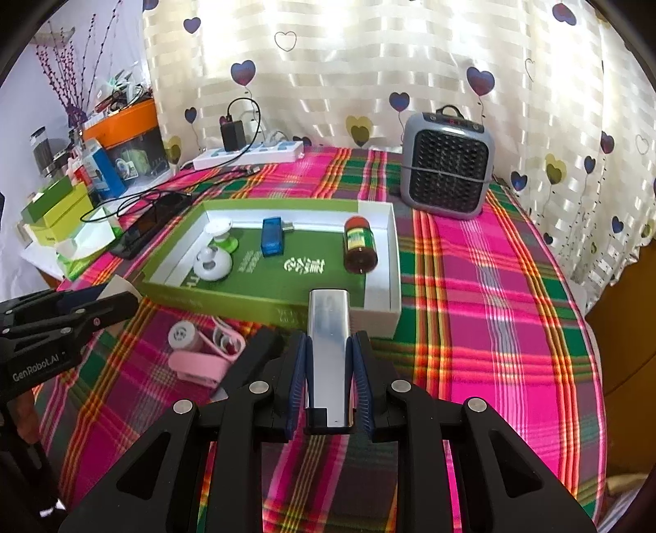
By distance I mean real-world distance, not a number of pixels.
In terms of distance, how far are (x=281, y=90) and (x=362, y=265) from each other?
462 millimetres

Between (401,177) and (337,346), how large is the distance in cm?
25.6

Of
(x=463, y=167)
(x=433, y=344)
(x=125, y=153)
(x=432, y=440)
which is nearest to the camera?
(x=432, y=440)

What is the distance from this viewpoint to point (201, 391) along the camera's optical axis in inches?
6.23

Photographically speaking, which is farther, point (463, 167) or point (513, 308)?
point (463, 167)

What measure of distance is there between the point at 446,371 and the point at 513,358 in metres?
0.068

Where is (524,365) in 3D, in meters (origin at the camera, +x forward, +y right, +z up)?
(0.154, 0.167, -0.077)

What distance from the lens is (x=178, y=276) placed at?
243 millimetres

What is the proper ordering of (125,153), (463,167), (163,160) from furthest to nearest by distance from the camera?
(163,160), (125,153), (463,167)

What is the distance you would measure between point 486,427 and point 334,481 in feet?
0.363

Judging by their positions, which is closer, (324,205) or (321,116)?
(324,205)

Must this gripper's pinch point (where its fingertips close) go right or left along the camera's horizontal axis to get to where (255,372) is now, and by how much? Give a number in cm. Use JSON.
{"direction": "left", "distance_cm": 4.7}

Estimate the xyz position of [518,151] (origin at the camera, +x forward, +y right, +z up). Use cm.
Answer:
(36.5, 40.3, 25.9)

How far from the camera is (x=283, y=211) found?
11.33 inches

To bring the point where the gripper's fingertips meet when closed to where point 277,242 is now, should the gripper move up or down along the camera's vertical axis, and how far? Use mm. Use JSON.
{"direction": "up", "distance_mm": 69}

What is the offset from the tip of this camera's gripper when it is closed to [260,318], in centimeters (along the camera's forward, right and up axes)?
(6.4, -5.4, 0.2)

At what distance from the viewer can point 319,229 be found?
28.5 centimetres

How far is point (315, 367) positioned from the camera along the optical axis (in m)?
0.114

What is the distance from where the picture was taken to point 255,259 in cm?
25.5

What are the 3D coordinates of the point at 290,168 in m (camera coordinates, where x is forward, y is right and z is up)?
(0.438, -0.068, 0.199)

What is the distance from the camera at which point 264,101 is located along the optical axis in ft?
1.512

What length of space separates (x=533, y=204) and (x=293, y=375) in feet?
2.256

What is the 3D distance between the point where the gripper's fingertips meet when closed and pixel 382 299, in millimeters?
97

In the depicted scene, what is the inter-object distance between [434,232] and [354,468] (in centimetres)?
25.2

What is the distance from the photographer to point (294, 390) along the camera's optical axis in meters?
0.082

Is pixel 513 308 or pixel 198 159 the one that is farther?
pixel 198 159

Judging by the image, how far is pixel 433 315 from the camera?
199mm
